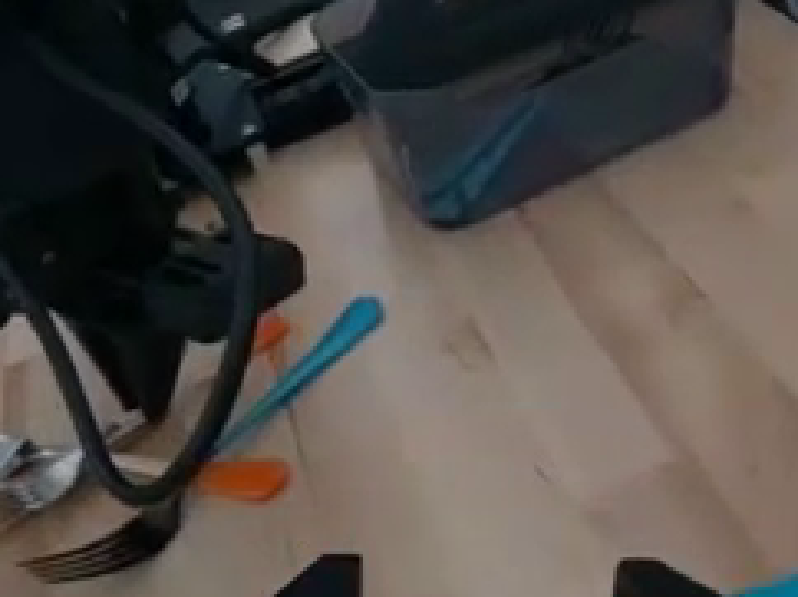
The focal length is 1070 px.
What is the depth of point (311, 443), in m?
0.457
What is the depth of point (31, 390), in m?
0.544
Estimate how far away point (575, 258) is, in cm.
49.9
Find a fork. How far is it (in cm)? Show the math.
Position in the image: (143, 535)
Endpoints: (41, 579), (181, 520)
Size in pixels = √((181 - 41)² + (579 - 520)²) = 152 px
True size ≈ 6.4 cm
Depth = focal length × true size / size in pixels = 1070 × 6.4 / 152 = 45.1 cm
